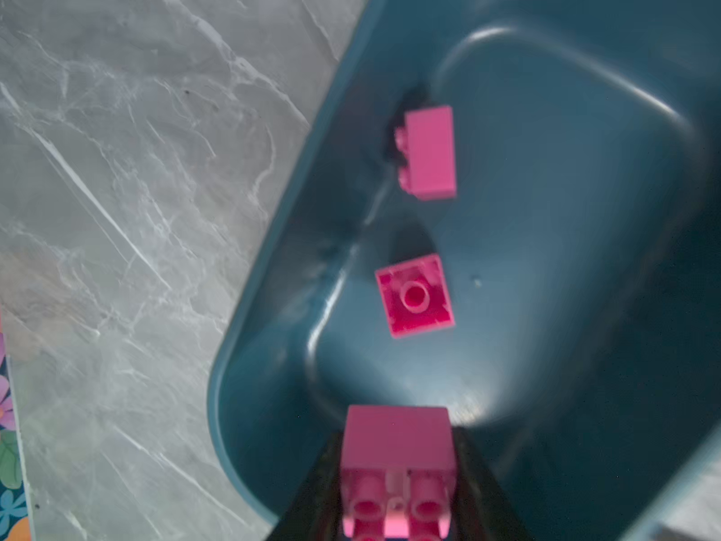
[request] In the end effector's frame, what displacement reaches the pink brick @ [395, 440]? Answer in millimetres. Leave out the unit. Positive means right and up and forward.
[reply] [-1, 15, -9]
